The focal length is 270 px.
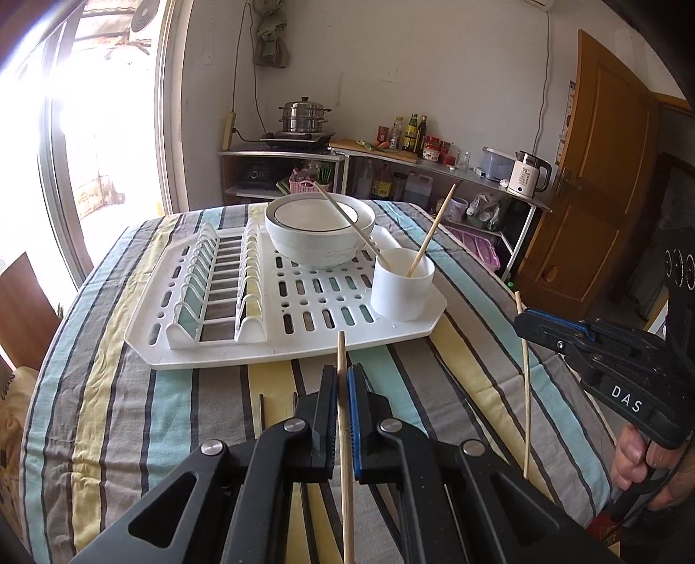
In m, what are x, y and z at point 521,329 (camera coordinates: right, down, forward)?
(0.118, 0.017, 0.150)

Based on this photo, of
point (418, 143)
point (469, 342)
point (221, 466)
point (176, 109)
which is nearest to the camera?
point (221, 466)

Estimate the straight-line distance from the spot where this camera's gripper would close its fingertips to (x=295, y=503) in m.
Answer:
0.124

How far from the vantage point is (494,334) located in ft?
1.057

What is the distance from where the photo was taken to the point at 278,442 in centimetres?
7.1

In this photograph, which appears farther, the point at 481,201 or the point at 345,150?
the point at 481,201

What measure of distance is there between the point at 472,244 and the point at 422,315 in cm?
133.7

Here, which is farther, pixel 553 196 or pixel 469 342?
pixel 553 196

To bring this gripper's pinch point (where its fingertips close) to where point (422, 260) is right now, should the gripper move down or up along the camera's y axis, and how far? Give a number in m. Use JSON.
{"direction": "up", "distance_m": 0.086}

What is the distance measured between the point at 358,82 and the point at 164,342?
174.9 centimetres

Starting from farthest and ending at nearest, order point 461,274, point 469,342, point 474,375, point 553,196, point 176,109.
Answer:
1. point 553,196
2. point 176,109
3. point 461,274
4. point 469,342
5. point 474,375

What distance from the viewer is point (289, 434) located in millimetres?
75

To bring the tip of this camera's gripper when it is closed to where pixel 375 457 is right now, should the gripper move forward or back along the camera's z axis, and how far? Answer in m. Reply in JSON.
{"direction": "back", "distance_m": 0.061}

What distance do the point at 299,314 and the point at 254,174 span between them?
143.7cm

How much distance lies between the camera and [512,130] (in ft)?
3.794

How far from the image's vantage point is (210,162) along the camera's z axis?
3.917ft

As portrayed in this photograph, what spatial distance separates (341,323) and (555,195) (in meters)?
1.499

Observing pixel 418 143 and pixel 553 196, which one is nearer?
pixel 553 196

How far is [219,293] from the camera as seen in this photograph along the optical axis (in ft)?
1.037

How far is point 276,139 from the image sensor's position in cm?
117.5

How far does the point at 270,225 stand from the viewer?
32.1 cm

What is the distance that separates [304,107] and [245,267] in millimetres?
1302

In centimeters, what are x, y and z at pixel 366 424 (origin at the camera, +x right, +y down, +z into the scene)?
(0.7, 3.9, 8.0)

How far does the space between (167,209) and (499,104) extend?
2.032m

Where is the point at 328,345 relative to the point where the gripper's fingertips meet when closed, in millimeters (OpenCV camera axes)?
(-16, 7, 138)

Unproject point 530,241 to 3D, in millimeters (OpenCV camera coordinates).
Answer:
(1089, -363, 1257)

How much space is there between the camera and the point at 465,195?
1.501 metres
